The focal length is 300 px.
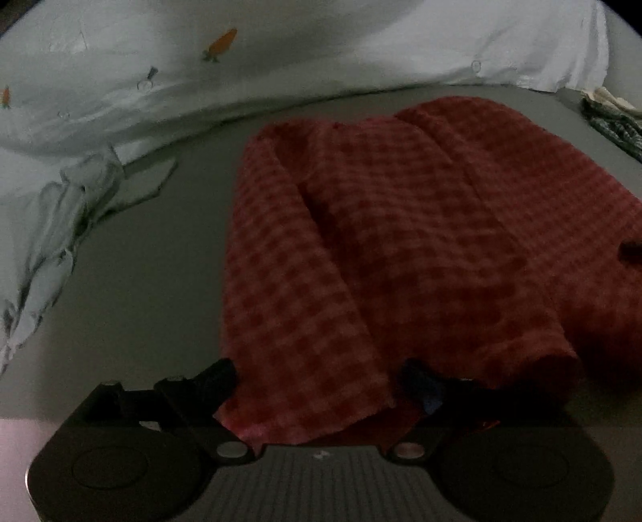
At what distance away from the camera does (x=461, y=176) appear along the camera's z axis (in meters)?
0.210

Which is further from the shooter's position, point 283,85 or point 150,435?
point 283,85

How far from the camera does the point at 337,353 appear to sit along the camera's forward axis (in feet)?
0.443

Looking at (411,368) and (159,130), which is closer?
(411,368)

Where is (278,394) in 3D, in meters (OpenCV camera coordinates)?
(-0.021, 0.048, 0.135)

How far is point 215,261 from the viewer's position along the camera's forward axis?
0.231 meters

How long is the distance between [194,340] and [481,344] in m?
0.178

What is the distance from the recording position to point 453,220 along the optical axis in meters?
0.194

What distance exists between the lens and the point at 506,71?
0.401 meters

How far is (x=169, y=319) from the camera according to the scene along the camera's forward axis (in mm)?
202

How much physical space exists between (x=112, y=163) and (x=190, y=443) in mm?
578

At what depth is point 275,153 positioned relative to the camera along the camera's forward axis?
0.239m

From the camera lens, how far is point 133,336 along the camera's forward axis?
0.199 m

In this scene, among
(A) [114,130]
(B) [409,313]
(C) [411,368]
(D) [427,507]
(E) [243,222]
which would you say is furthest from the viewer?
(A) [114,130]

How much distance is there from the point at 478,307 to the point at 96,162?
60.7 centimetres

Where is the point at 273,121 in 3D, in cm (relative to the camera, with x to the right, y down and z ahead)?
(-7.7, -26.6, 40.9)

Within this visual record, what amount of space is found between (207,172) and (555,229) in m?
0.382

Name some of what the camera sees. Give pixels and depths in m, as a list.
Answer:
- grey counter [153, 281]: 0.232 m
- red checked cloth [401, 249]: 0.174 m
